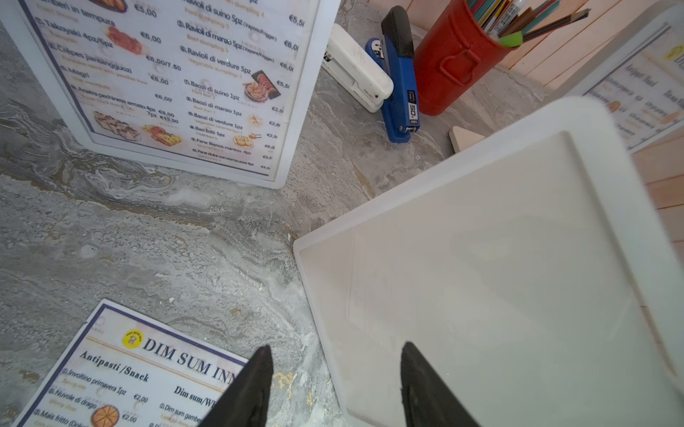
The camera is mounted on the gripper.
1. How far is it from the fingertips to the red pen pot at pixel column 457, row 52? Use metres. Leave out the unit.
0.323
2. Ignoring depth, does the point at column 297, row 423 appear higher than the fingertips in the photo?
no
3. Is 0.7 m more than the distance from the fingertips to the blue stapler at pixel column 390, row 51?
yes
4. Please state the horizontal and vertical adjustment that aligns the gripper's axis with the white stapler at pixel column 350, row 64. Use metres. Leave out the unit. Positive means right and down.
[0.017, -0.112]
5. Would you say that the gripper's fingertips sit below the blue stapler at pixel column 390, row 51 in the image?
yes
